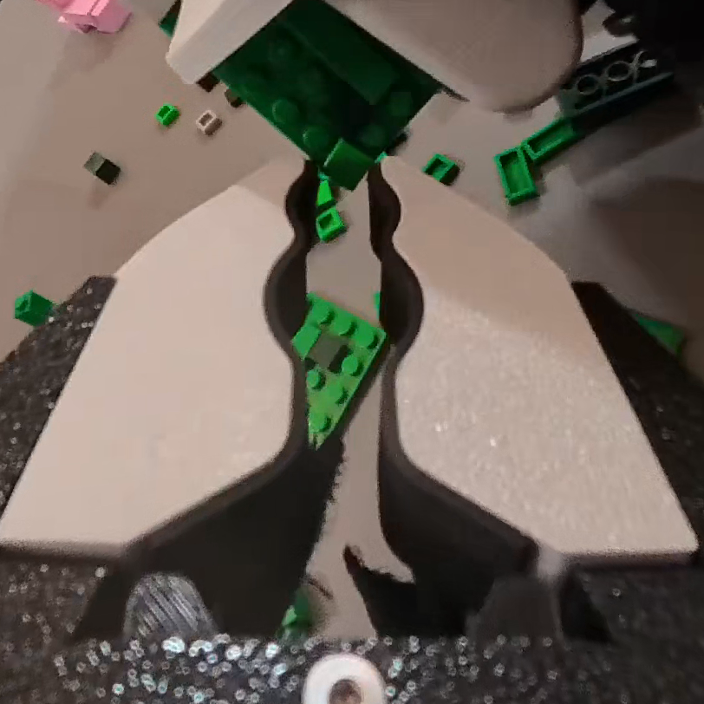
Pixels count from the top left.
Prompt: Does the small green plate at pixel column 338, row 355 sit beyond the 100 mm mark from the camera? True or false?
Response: True.

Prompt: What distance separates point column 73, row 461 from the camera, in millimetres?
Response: Looking through the camera, point column 73, row 461 is about 74 mm away.

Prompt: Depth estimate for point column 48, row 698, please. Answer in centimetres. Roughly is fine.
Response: From where the picture was taken, point column 48, row 698 is about 5 cm away.

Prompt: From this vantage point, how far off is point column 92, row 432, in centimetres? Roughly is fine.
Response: Point column 92, row 432 lies at roughly 8 cm from the camera.

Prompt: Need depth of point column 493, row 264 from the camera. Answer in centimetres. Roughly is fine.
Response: The range from the camera to point column 493, row 264 is 10 cm.

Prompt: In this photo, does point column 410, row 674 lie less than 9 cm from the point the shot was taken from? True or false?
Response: True.

